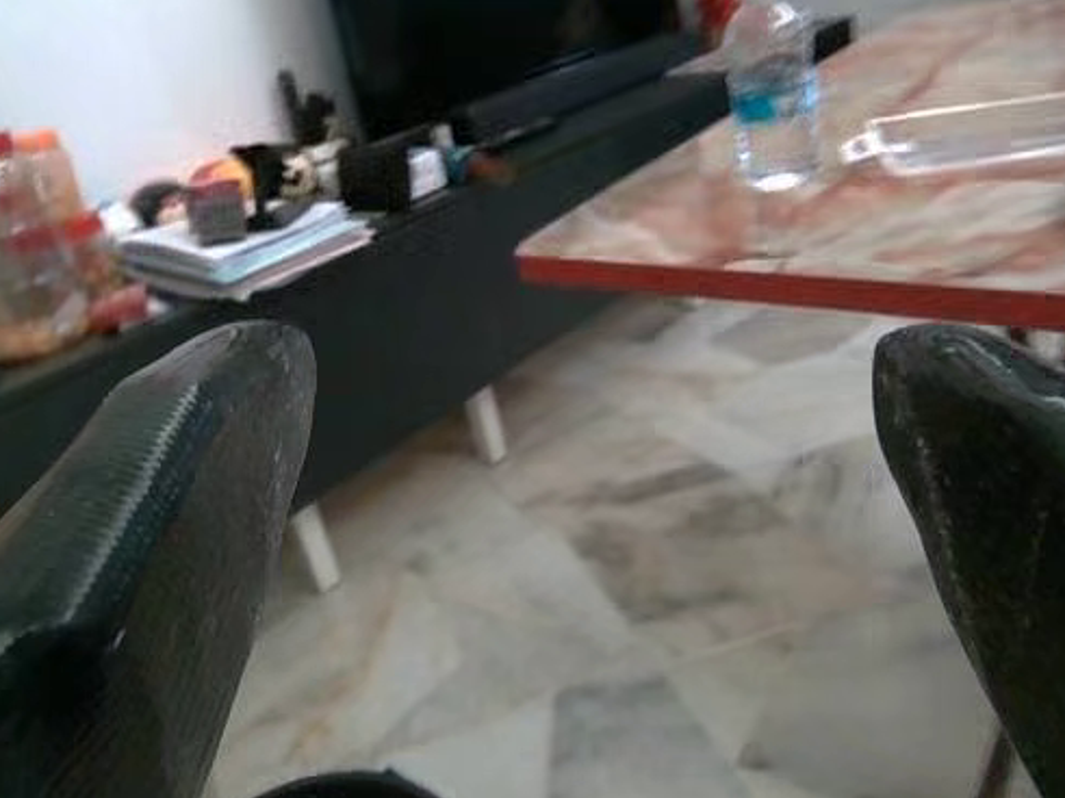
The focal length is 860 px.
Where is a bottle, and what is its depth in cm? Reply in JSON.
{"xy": [768, 42], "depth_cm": 49.4}
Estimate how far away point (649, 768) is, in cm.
90.4
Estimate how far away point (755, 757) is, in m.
0.891
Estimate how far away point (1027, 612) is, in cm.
7.2
